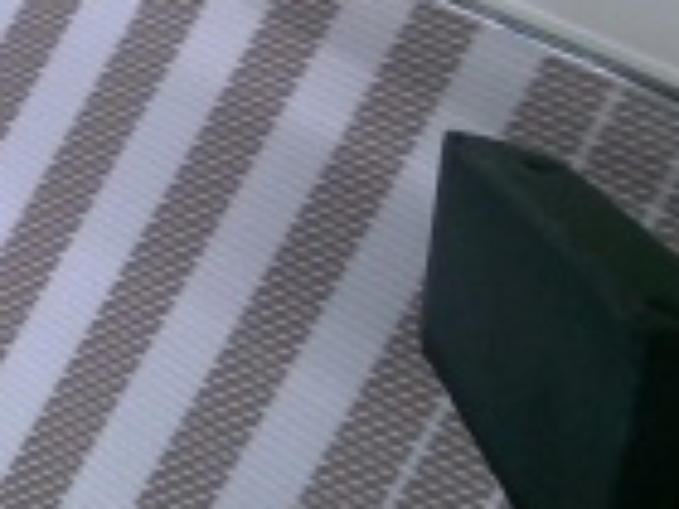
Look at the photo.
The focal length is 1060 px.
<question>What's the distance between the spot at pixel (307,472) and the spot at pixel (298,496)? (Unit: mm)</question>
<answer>4 mm</answer>
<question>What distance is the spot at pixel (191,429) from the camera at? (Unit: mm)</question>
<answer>180 mm</answer>
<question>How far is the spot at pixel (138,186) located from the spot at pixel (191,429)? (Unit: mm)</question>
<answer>43 mm</answer>
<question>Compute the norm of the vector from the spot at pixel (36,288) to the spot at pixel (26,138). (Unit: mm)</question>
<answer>29 mm</answer>
